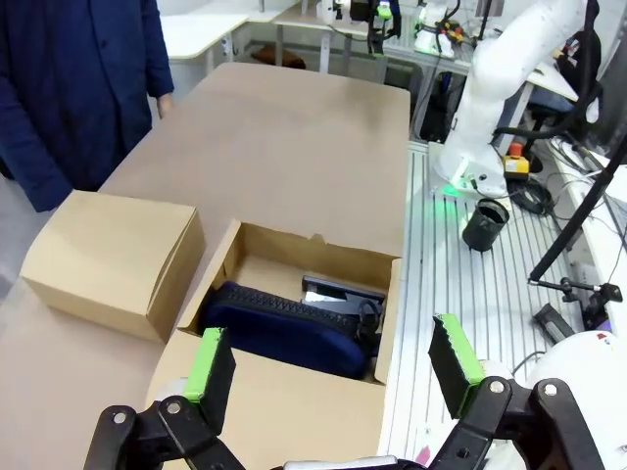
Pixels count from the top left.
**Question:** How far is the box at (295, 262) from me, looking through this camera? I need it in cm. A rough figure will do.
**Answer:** around 54 cm

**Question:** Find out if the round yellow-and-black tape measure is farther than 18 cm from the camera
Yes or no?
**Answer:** I can't spot any round yellow-and-black tape measure.

